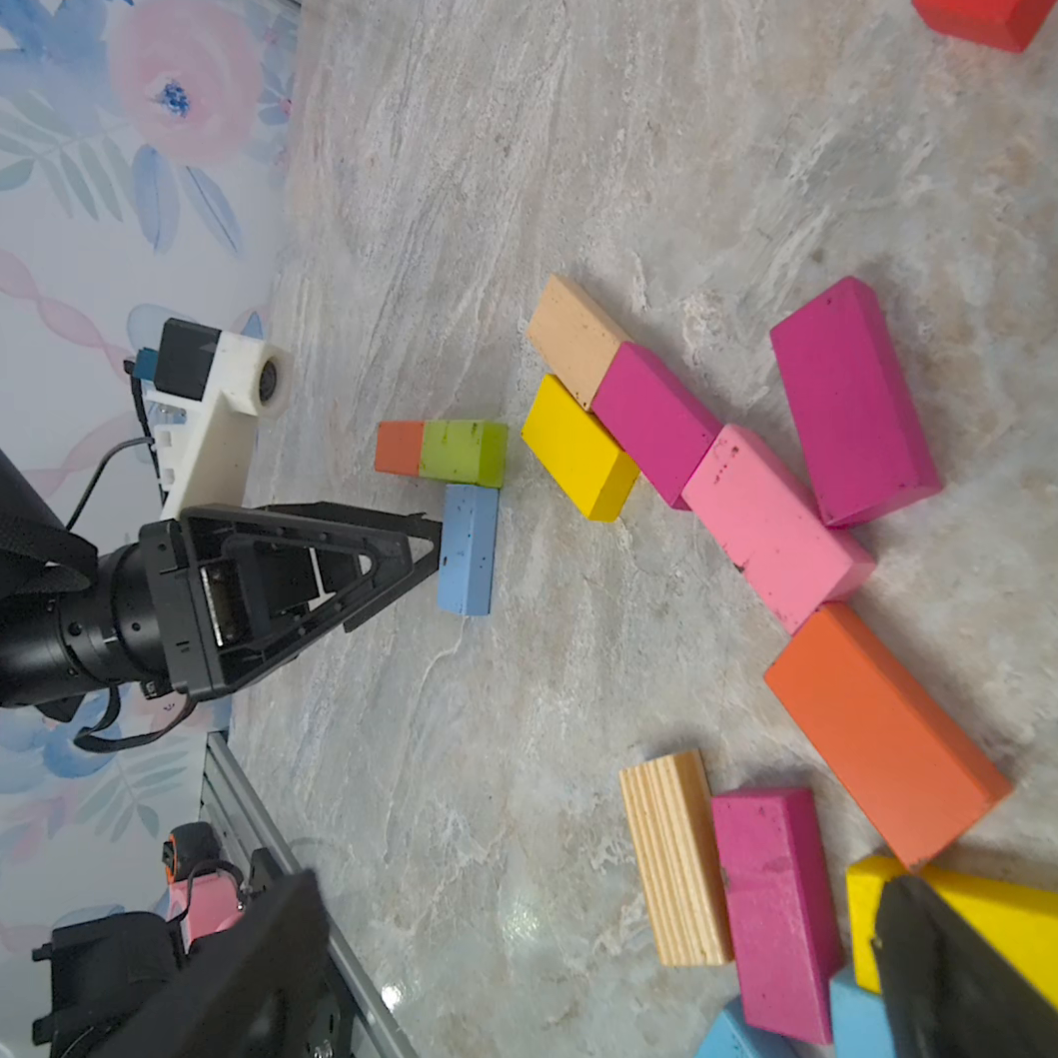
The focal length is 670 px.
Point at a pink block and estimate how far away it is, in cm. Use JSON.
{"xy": [869, 462], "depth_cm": 18.2}
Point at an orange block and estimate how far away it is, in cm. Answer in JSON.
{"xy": [903, 757], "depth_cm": 17.0}
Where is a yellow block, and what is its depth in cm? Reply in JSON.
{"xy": [563, 433], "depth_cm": 28.2}
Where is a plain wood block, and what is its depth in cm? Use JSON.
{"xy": [669, 802], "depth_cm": 22.8}
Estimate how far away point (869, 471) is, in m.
0.182
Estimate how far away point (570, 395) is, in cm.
28.5
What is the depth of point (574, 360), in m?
0.280
